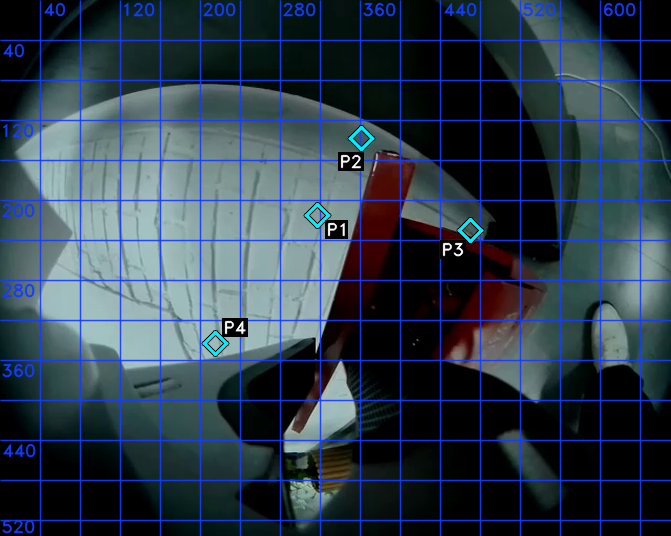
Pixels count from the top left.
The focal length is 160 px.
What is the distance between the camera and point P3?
roughly 35.4 centimeters
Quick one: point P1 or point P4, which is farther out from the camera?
point P4
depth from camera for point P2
roughly 21.2 centimeters
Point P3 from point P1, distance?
roughly 41.1 centimeters
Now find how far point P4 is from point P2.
roughly 59.0 centimeters
